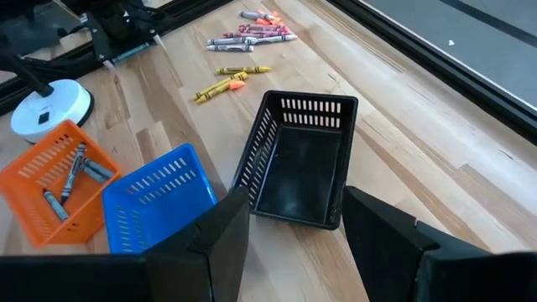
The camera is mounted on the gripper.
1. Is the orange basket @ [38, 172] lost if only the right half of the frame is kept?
yes
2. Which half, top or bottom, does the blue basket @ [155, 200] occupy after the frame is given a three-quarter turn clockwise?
bottom
